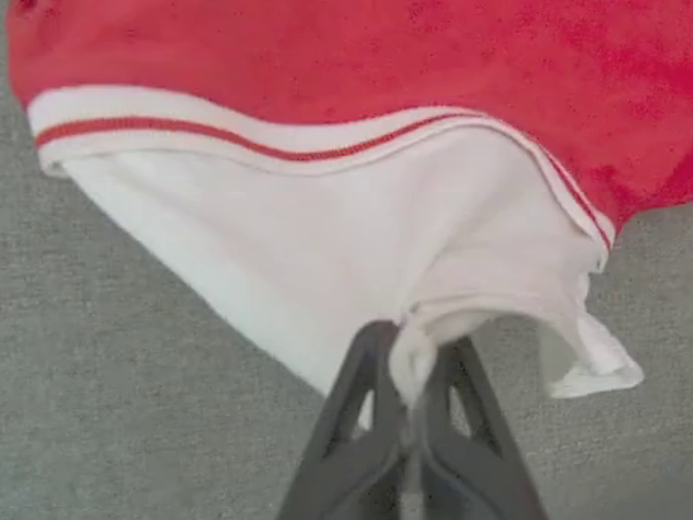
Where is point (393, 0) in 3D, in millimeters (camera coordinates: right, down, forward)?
(15, -81, 234)

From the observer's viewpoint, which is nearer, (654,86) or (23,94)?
(23,94)

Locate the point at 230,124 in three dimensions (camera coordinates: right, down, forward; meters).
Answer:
(-0.029, -0.034, 0.192)

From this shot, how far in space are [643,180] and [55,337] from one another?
7.17 inches

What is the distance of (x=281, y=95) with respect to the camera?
205mm

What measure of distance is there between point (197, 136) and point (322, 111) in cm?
3.7

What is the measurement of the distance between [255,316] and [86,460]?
2.55 inches

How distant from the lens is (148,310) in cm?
20.4

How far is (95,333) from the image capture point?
20.0 centimetres

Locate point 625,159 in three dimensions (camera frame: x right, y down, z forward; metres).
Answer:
(0.093, -0.034, 0.238)

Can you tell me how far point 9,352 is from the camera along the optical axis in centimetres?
19.4

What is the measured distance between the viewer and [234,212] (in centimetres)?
18.1

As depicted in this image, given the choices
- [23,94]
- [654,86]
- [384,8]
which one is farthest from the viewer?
[654,86]

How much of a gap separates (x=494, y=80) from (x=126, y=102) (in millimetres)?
112

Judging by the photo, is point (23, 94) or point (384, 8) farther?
point (384, 8)

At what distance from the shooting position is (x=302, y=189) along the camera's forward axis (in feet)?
0.62

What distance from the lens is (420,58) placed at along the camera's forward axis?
229 millimetres

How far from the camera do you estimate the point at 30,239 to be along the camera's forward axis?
0.20 meters

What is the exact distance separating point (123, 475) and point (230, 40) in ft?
0.39

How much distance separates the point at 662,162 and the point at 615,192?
24 mm

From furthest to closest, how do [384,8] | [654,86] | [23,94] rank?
[654,86], [384,8], [23,94]

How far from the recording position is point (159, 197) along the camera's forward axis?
0.590 ft
